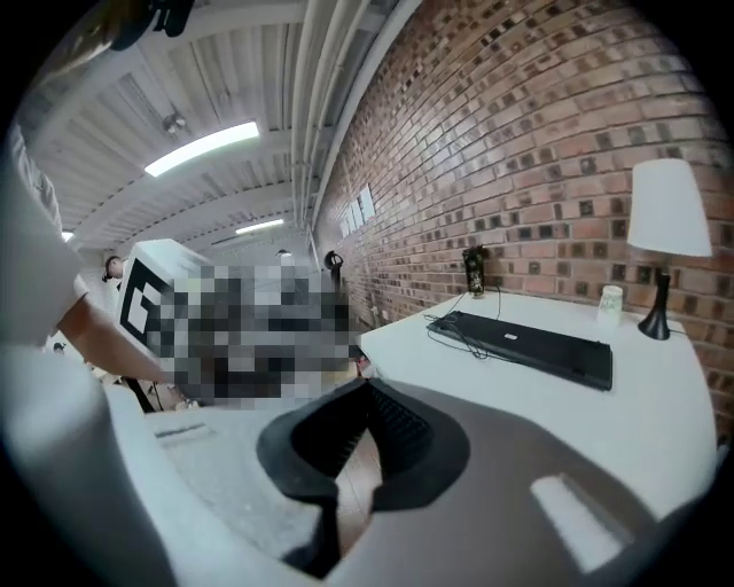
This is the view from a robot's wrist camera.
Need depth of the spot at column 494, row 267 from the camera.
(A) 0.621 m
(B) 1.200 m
A
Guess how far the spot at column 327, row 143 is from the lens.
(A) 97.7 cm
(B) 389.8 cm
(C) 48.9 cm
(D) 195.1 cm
D
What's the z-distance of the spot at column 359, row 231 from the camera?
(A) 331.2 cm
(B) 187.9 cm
B
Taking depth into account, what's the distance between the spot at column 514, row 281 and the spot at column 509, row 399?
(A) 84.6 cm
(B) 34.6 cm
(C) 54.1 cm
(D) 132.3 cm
C
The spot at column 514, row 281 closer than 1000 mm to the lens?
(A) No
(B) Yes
B
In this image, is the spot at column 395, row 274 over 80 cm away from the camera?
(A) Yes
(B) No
A
